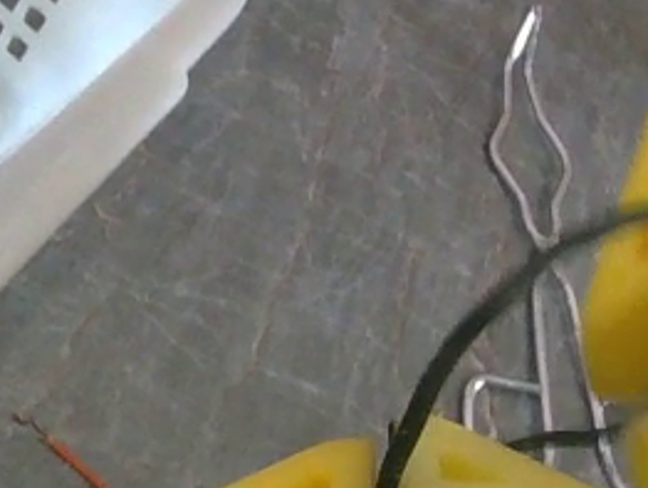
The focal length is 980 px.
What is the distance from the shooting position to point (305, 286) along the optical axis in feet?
1.19

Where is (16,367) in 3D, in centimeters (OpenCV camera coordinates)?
(-9.1, 3.6, 30.2)

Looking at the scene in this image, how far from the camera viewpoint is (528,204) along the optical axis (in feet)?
1.41

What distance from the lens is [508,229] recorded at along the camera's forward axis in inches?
16.70

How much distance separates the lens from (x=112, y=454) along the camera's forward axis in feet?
1.00

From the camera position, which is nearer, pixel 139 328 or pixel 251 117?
pixel 139 328

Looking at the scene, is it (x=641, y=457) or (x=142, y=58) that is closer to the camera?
(x=641, y=457)

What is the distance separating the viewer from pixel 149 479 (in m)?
0.31

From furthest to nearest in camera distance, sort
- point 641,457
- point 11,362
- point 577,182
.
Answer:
point 577,182 > point 11,362 > point 641,457

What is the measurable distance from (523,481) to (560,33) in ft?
1.51

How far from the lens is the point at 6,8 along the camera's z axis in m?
0.31

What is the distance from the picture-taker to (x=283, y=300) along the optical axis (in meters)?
0.35

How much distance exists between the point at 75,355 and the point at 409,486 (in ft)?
0.81

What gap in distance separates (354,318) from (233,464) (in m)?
0.07

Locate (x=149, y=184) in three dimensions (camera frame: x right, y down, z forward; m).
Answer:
(-0.061, -0.022, 0.350)

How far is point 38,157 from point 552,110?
0.31 metres

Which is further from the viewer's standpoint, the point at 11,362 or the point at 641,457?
the point at 11,362

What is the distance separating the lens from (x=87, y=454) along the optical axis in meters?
0.30

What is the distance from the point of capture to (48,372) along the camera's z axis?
1.004 ft

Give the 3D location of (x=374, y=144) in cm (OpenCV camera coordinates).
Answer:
(2.2, -4.2, 40.9)

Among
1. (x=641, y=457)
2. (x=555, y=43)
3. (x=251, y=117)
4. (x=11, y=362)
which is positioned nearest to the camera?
(x=641, y=457)

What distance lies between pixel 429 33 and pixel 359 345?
0.17 m
